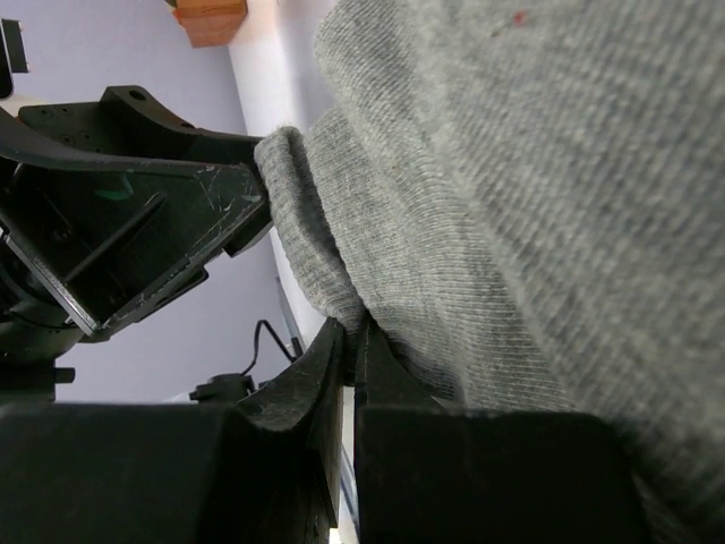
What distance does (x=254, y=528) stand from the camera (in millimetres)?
43

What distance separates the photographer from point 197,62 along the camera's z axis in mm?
672

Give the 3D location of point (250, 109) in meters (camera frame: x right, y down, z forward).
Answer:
(-0.141, -0.186, 0.516)

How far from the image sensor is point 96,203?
0.160 metres

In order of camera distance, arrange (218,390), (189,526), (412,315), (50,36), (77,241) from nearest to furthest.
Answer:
(189,526) < (412,315) < (77,241) < (218,390) < (50,36)

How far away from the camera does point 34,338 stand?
225 millimetres

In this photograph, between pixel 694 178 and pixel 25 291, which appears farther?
pixel 25 291

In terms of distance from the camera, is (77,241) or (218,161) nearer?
(77,241)

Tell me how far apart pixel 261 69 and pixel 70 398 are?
739 mm

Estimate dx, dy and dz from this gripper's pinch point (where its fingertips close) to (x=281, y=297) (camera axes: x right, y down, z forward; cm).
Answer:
(-15.9, 3.2, 66.4)

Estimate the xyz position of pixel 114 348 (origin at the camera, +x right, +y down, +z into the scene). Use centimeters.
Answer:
(-45.4, 13.9, 78.0)

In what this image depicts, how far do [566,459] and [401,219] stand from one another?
0.076 metres

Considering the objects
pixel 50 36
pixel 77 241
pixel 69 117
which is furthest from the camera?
pixel 50 36

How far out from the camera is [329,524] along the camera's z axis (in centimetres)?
8.4

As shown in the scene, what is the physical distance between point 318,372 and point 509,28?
0.230 ft

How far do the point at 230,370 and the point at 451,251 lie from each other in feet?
2.839

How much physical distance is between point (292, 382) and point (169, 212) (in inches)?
3.69

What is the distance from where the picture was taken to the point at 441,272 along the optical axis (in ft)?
0.300

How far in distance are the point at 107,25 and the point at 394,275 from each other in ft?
2.373

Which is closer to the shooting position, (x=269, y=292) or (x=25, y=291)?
(x=25, y=291)

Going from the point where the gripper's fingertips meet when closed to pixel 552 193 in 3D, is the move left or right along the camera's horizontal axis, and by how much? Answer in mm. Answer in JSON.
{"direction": "right", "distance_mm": 28}

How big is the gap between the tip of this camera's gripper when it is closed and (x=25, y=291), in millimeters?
161

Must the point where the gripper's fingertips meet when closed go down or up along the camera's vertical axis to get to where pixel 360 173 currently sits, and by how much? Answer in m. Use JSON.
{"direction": "up", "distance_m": 0.043}

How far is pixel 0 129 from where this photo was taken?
0.158m

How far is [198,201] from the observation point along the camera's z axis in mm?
147

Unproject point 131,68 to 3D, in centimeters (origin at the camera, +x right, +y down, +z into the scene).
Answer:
(-35.4, -29.7, 65.0)

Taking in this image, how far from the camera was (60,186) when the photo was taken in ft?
0.533
